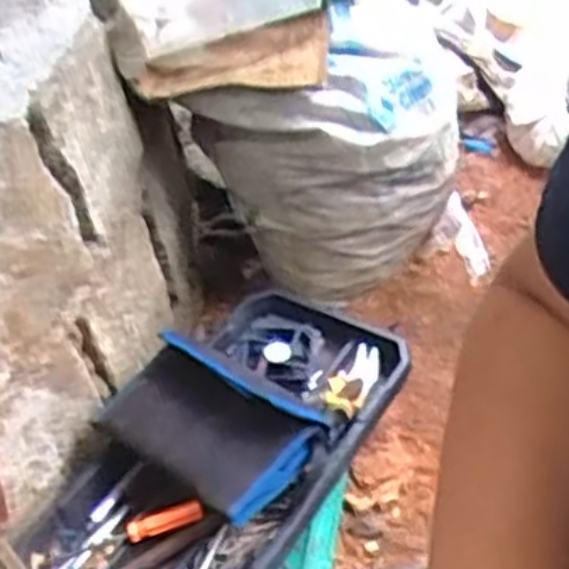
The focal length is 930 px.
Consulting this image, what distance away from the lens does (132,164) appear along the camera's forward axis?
113.8 cm

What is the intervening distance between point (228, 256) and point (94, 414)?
1.549ft

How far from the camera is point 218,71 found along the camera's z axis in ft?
3.696

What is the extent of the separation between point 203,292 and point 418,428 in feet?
1.299

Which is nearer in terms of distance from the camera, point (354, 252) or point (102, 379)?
point (102, 379)

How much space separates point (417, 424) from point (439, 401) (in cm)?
5.2

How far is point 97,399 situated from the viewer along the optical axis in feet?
3.452

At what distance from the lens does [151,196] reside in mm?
1218

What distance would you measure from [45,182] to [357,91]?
398 mm

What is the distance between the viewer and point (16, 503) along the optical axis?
97.5 cm

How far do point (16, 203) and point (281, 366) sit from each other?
0.360 m

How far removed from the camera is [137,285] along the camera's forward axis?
116.8 cm

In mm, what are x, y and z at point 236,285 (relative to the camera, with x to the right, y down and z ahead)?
(-72, 2, 1423)

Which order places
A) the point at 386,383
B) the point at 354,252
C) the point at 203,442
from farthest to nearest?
the point at 354,252 > the point at 386,383 > the point at 203,442

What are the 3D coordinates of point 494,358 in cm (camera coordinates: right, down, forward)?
(8.5, 3.0, 37.2)

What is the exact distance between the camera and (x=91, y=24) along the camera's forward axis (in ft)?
3.494

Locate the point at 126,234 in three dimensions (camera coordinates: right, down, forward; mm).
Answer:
(-189, -61, 1134)

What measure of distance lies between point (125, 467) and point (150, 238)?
1.091 feet

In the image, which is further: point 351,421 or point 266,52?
point 266,52

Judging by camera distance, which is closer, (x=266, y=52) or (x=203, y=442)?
(x=203, y=442)

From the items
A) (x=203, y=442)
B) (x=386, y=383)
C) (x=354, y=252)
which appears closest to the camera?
(x=203, y=442)

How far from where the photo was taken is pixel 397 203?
1241 mm

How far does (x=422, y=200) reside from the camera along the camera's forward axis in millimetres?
1270
